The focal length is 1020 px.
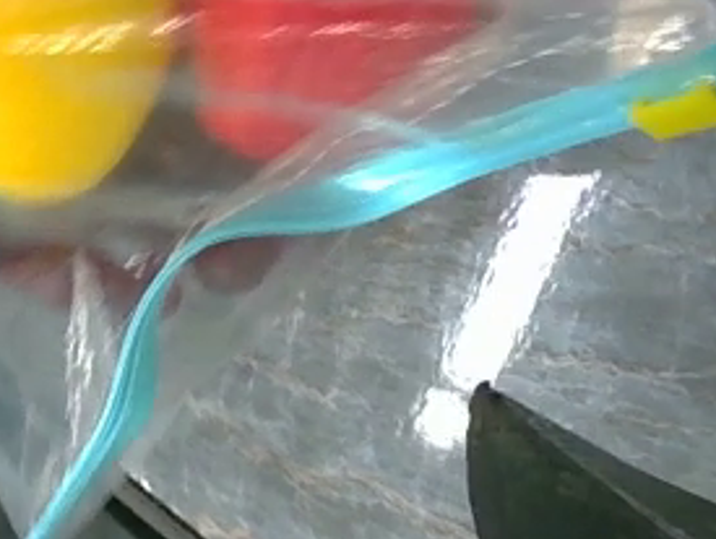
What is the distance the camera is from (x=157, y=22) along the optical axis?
20.2cm

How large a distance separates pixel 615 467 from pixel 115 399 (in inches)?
5.55

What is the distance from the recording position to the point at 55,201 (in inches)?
8.59

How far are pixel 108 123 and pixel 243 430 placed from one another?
0.527 ft

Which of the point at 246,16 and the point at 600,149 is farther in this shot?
the point at 600,149

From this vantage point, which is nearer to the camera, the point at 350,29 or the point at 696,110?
the point at 696,110

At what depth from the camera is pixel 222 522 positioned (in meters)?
0.35

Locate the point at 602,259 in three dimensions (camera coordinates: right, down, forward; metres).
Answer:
(0.062, -0.003, 0.276)

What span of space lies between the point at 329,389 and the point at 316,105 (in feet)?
0.41

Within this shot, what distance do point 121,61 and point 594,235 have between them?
13.6 cm

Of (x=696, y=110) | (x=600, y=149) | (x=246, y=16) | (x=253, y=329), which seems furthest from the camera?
(x=253, y=329)

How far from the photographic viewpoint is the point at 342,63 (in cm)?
21.8

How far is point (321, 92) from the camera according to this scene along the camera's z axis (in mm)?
219

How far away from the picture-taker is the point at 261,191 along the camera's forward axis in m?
0.22

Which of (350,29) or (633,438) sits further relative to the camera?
(633,438)

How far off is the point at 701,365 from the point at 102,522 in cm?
22.7

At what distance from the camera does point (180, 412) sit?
0.35 metres

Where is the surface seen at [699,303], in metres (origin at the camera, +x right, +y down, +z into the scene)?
(0.082, 0.008, 0.266)

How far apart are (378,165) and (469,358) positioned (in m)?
0.10

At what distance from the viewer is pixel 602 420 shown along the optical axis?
282 millimetres

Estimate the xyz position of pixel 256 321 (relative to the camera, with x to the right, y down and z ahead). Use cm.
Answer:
(-3.4, 1.7, 33.3)

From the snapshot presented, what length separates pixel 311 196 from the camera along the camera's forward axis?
0.22m

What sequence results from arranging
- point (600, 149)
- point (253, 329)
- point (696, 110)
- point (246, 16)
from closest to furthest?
point (696, 110), point (246, 16), point (600, 149), point (253, 329)
